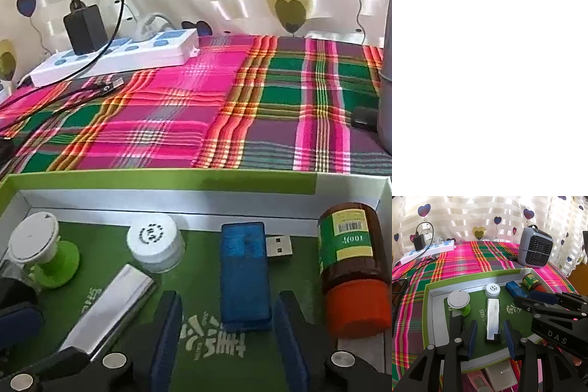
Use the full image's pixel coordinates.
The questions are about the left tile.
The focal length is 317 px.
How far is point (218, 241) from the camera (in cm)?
17.1
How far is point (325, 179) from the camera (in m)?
0.149
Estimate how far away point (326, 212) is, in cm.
14.2
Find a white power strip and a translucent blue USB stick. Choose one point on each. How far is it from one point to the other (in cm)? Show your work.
White power strip: pixel (119, 56), depth: about 34.2 cm
Translucent blue USB stick: pixel (245, 273), depth: about 14.0 cm
Gap in the image plane: about 26.9 cm
Depth gap = 34.2 - 14.0 = 20.2 cm
Total distance = sqrt(gap in the image plane^2 + depth gap^2) = sqrt(26.9^2 + 20.2^2) = 33.6 cm
